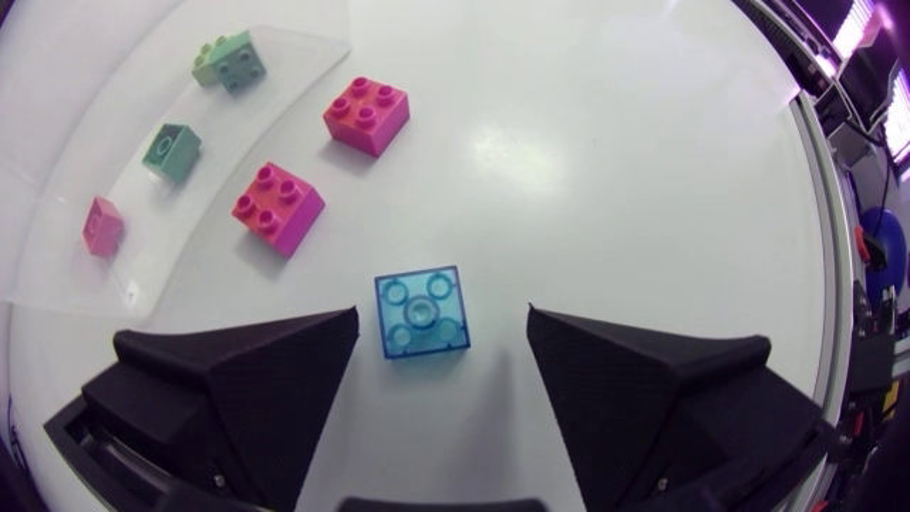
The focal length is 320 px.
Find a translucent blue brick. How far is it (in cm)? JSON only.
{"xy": [418, 296], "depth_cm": 11.6}
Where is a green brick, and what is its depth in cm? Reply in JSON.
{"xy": [238, 66], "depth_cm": 16.2}
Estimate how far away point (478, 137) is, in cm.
16.2
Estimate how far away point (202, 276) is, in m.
0.136
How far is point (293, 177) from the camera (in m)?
0.133
